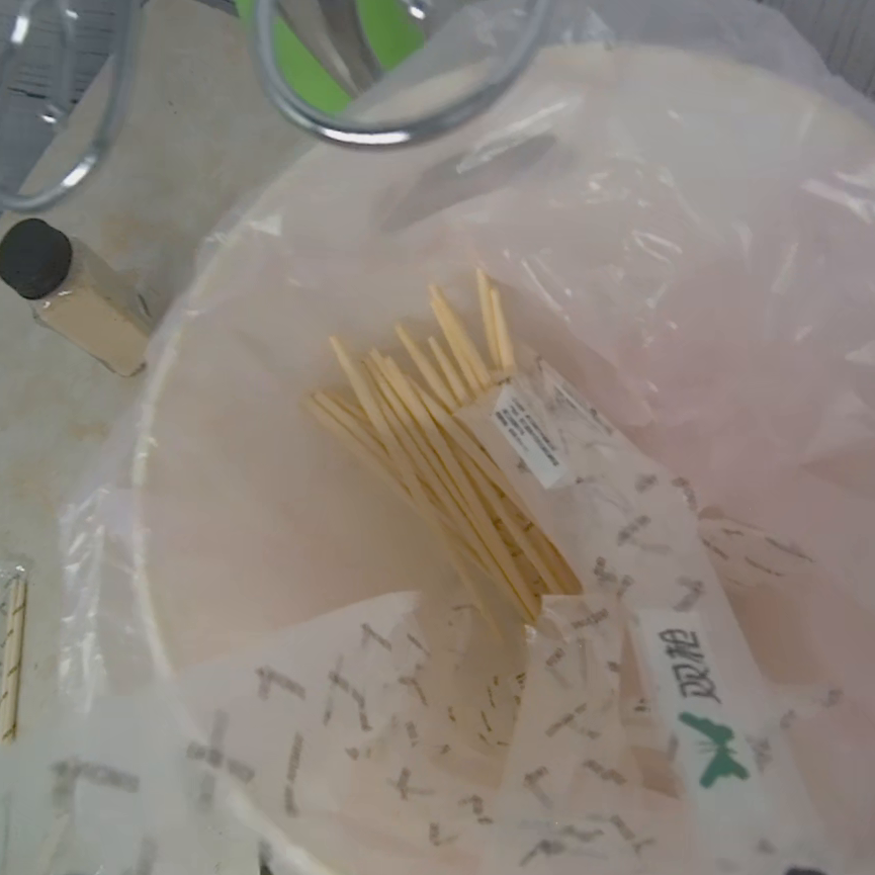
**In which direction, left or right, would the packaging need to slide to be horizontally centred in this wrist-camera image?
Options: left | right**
left

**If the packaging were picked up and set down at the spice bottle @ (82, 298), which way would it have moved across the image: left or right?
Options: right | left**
left

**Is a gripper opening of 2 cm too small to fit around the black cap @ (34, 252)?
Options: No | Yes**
Yes

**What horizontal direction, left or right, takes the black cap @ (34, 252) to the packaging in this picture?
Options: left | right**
right

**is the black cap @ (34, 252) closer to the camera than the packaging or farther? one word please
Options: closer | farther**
farther

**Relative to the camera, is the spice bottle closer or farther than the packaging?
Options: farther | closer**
farther

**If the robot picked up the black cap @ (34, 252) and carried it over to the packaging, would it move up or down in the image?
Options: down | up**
down

